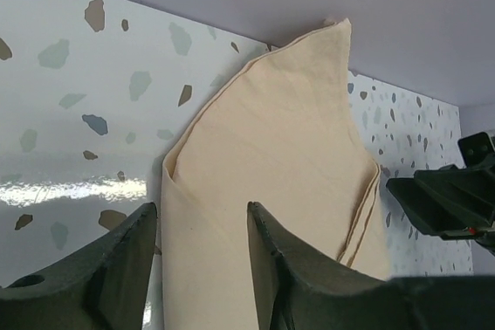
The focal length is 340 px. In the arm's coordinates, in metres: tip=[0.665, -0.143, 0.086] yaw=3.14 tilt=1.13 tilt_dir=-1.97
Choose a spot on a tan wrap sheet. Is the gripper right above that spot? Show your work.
Tan wrap sheet: at (274, 142)
Where the gripper would land: (133, 204)
Gap right in the image ≈ 0.126 m
Gap up in the image ≈ 0.051 m
Image right, in the arm's axes = (cos(yaw), sin(yaw)) = (cos(3.14), sin(3.14)) = (-1.000, 0.002)
Image up, in the arm's axes = (-sin(yaw), cos(yaw)) = (-0.002, -1.000)
Move = gap right × image right + gap up × image up = 0.126 × (-1.000, 0.002) + 0.051 × (-0.002, -1.000) = (-0.126, -0.051) m
New position = tip + move = (0.665, -0.143) + (-0.126, -0.051) = (0.539, -0.194) m
Length of the move = √((-0.126)² + (-0.051)²) = 0.136 m
Lined up (within 0.02 m)? 0.136 ≥ 0.02, so no
